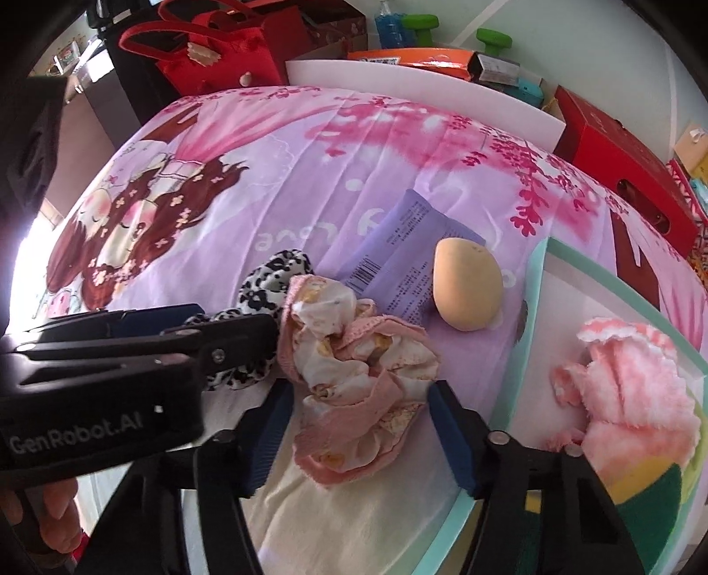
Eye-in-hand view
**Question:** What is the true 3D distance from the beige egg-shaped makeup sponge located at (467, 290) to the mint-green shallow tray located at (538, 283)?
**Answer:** 0.043 m.

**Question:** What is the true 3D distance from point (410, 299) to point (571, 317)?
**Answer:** 0.119 m.

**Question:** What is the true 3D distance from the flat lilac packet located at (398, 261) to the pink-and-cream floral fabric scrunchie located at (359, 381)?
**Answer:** 0.063 m.

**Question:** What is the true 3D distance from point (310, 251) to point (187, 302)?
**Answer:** 0.088 m.

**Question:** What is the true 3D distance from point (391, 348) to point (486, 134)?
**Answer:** 0.268 m.

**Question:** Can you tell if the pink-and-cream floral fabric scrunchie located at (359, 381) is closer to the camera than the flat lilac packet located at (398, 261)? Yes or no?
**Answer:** Yes.

